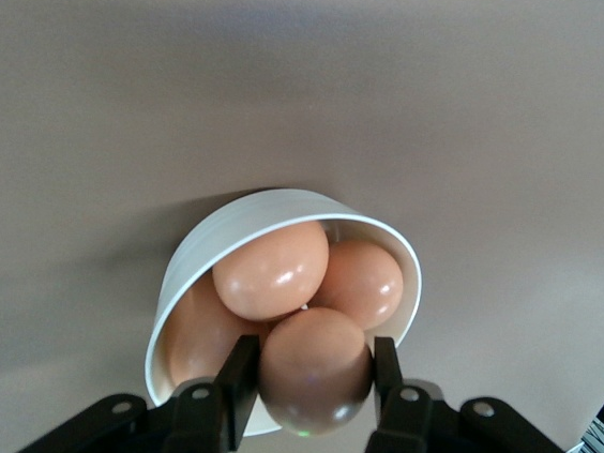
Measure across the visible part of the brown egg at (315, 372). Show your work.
True span: about 4.2 cm
Opposite edges: (315, 308), (315, 434)
Span in the image = 434 - 308 = 126 px
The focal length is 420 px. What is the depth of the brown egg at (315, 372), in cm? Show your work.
Depth = focal length * true span / span in the image = 420 * 4.2 / 126 = 14.0 cm
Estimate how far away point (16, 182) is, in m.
0.137
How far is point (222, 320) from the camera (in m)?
0.153
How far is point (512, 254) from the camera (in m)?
0.299
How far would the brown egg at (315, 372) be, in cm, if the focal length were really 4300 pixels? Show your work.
Depth = focal length * true span / span in the image = 4300 * 4.2 / 126 = 143.3 cm
